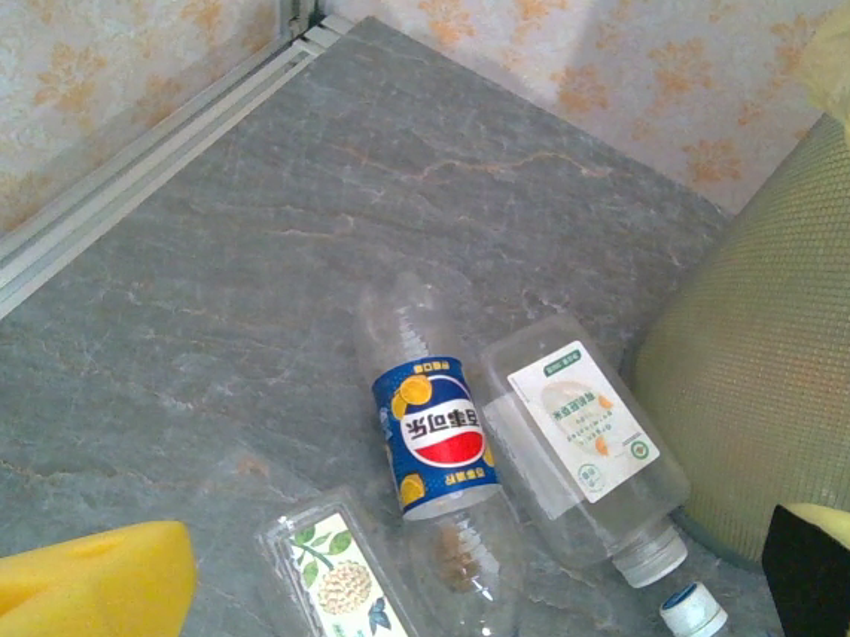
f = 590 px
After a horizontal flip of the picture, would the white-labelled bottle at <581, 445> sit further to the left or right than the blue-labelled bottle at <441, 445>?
left
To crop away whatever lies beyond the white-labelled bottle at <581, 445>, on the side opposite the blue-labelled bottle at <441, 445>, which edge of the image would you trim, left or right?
right
